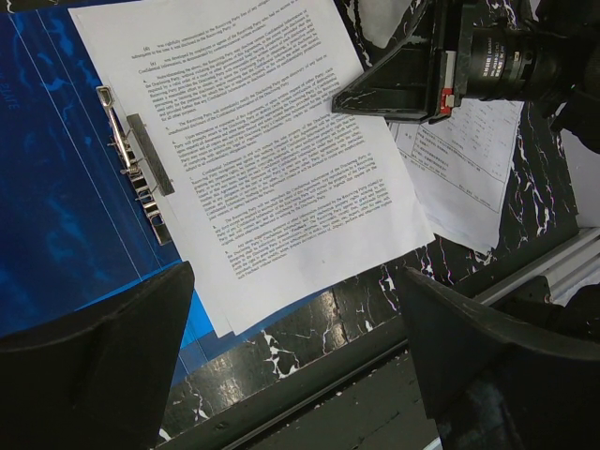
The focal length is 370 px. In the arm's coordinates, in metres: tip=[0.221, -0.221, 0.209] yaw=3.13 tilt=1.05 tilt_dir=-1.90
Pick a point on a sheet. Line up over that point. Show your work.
Sheet: pixel (294, 199)
Where the gripper would land: (193, 269)
Error right in the image ≈ 0.097 m
Error up in the image ≈ 0.071 m
Image right, in the arm's axes = (cos(yaw), sin(yaw)) = (cos(3.13), sin(3.13)) = (-1.000, 0.012)
Image up, in the arm's axes = (-sin(yaw), cos(yaw)) = (-0.012, -1.000)
Move = error right · image right + error up · image up = 0.097 · (-1.000, 0.012) + 0.071 · (-0.012, -1.000) = (-0.098, -0.070) m
Target = tip + move = (0.221, -0.221) + (-0.098, -0.070) = (0.123, -0.291) m
Distance to move = √((-0.098)² + (-0.070)²) = 0.120 m
Lined up to begin with (within 0.02 m)? 0.120 ≥ 0.02, so no
